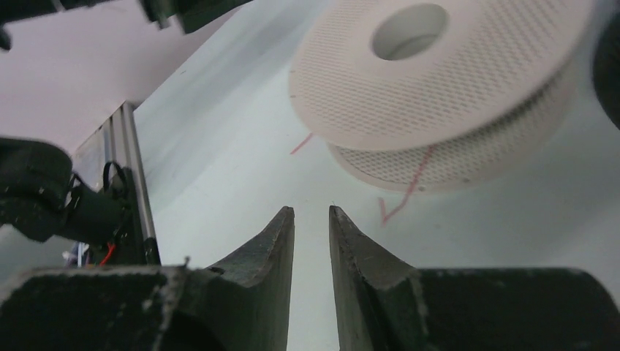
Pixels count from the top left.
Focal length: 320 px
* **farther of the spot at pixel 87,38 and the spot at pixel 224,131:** The spot at pixel 87,38
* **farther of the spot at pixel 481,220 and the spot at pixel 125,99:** The spot at pixel 125,99
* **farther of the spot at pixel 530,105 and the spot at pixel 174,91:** The spot at pixel 174,91
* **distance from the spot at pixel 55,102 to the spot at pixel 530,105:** 70.9 cm
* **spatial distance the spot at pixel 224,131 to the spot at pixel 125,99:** 34.6 cm
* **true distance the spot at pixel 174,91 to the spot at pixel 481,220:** 50.1 cm
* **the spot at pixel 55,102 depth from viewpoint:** 56.0 cm
